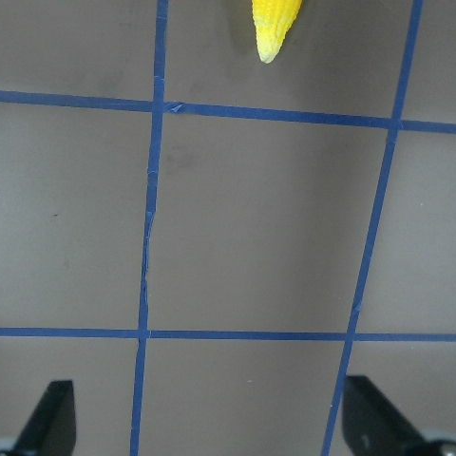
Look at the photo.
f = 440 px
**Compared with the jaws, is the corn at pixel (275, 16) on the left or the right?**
right

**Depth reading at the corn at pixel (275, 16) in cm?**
36

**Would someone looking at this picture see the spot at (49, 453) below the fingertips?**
yes

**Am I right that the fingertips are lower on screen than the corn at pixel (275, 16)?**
yes

